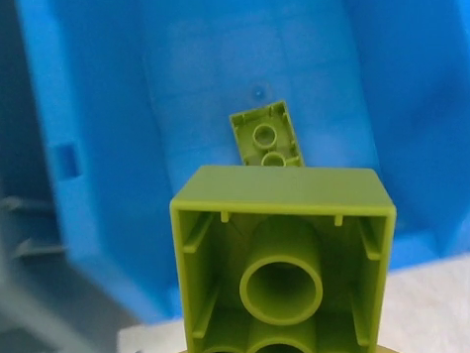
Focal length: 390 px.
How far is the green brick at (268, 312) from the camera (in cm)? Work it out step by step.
Physical size ≈ 3.2 cm
Endpoints: (184, 312), (379, 312)
Apparent size = 379 - 184 = 195 px
Depth = focal length · physical size / apparent size = 390 · 3.2 / 195 = 6.4 cm
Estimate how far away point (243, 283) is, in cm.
6.3
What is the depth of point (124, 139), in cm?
17.0
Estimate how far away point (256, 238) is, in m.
0.067
